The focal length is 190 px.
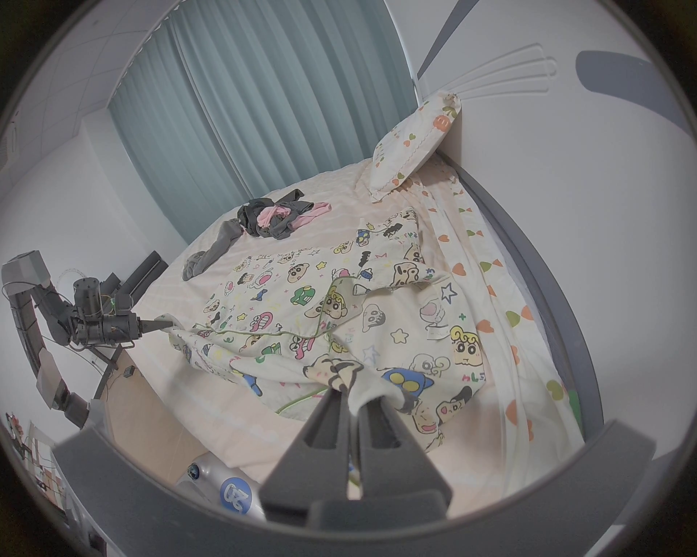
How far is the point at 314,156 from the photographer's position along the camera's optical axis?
4.609ft

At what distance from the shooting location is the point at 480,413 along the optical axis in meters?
0.13

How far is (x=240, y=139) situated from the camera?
1296mm

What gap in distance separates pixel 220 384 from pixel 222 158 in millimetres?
2045

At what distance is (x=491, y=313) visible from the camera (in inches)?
7.94

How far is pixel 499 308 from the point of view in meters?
0.20

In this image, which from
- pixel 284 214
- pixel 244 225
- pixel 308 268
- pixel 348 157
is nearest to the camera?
pixel 308 268

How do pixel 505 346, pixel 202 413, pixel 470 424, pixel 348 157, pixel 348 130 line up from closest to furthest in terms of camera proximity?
pixel 470 424
pixel 505 346
pixel 202 413
pixel 348 130
pixel 348 157

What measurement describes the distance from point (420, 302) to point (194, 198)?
103.62 inches

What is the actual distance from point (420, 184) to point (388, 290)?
0.43 meters

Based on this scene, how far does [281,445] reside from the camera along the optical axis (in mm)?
175

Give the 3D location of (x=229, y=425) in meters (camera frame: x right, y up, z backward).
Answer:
(-0.175, -0.216, -0.205)

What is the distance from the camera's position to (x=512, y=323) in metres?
0.18

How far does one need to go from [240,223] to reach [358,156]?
1.14 meters

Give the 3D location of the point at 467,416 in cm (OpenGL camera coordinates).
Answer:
(11.3, -13.1, -13.6)

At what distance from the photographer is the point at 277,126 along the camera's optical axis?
1.23 meters

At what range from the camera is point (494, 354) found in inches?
6.32

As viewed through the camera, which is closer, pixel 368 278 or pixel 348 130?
pixel 368 278

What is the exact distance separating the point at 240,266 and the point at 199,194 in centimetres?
203.9

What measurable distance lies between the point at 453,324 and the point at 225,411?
346 mm

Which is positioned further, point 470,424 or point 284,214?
point 284,214

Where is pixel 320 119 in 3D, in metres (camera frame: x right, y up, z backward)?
(-0.218, 1.232, -1.180)

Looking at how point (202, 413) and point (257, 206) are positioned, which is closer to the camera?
point (202, 413)
